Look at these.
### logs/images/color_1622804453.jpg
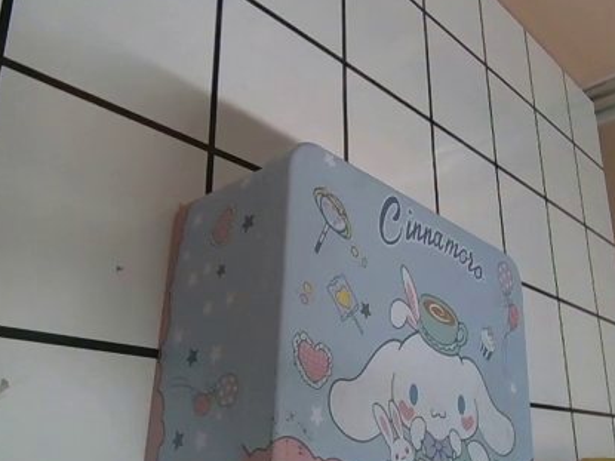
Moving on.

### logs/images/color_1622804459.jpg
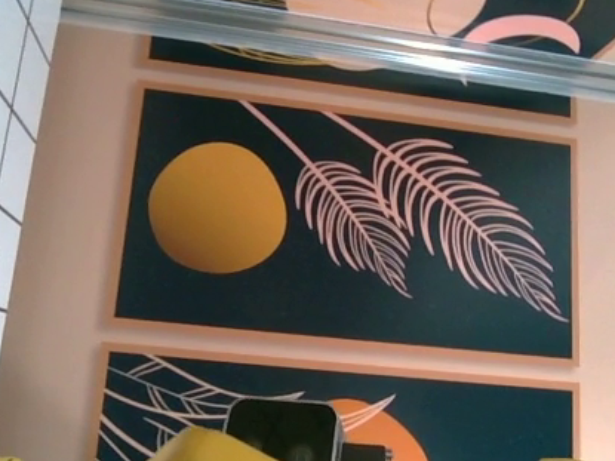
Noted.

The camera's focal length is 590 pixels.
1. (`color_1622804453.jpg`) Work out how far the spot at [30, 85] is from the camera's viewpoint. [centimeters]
I'd estimate 22.1 centimetres.
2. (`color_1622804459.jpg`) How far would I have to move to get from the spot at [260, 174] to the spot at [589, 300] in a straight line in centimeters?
Around 49.4 centimetres, point to point.
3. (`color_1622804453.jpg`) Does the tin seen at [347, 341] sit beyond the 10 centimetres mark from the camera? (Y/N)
Y
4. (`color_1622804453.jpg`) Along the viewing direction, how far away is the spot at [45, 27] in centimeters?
About 23.2 centimetres.
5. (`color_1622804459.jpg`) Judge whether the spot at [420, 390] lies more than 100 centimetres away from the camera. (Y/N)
N
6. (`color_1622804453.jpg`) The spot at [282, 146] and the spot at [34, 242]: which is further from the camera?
That would be the spot at [282, 146].
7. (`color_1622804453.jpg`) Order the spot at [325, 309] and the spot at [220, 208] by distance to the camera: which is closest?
The spot at [325, 309] is closest.
